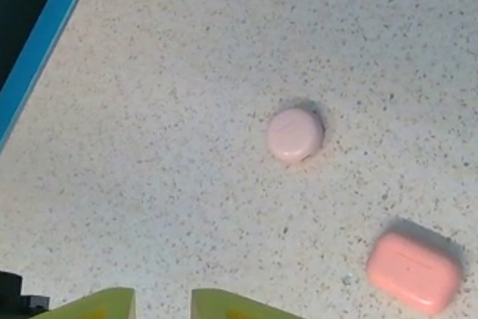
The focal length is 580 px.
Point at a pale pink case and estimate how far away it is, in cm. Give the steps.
Location: (409, 271)
Edges: (400, 300), (427, 246)
Size in the image = √((427 - 400)² + (300 - 246)²) = 60 px
Physical size ≈ 4.2 cm
Distance = focal length · physical size / size in the image = 580 · 4.2 / 60 = 40.6 cm
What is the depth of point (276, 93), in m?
0.539
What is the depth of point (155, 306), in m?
0.529
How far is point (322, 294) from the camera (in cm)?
44.9
